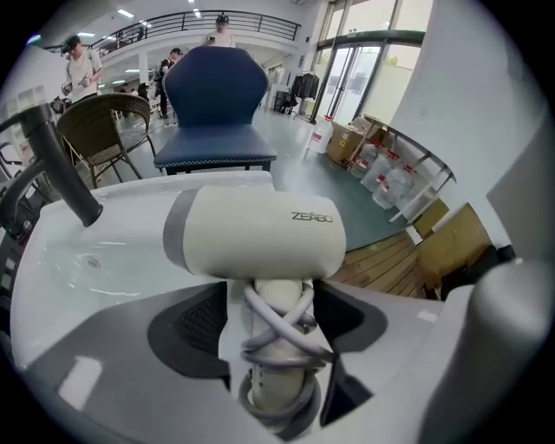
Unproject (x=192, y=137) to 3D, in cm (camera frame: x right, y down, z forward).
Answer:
(-31.0, -31.0, 39.1)

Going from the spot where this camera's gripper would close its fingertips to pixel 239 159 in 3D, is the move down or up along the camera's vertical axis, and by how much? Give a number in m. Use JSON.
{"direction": "up", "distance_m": 0.239}

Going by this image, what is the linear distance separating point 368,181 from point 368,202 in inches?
13.20

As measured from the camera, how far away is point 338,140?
1.465 m

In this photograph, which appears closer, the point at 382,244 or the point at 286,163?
the point at 382,244

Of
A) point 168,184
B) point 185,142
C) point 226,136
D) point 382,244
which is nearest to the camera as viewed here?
point 168,184

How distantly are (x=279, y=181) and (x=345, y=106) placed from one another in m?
2.883

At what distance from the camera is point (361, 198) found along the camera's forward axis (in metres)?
1.242

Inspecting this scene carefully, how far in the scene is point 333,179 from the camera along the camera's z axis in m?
1.343

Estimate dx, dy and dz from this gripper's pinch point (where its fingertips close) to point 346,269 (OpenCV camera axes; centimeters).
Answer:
(45.9, 27.3, 67.0)

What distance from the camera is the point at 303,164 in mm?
1421

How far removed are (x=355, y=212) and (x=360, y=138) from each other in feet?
3.542

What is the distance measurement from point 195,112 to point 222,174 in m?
0.544

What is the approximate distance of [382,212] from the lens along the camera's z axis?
117.8 centimetres

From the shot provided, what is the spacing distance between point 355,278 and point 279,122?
10.372 ft

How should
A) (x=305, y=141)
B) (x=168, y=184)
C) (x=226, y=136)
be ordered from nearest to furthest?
(x=168, y=184) → (x=226, y=136) → (x=305, y=141)

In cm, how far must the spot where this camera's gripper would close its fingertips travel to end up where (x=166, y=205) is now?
18.6

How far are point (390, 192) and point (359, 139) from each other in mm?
808

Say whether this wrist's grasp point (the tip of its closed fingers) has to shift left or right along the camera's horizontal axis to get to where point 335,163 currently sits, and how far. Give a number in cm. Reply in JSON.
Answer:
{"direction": "right", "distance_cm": 80.2}

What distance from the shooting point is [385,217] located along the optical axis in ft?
3.734

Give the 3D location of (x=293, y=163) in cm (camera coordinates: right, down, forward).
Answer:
(19.5, -64.3, 139.8)

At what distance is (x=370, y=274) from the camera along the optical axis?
2.549 feet

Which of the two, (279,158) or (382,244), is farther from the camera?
(279,158)

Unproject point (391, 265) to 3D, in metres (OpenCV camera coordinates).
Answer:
(0.954, 0.377, 0.845)

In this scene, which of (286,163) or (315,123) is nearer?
(286,163)

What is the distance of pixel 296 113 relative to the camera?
141.79 inches

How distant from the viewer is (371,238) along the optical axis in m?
0.947
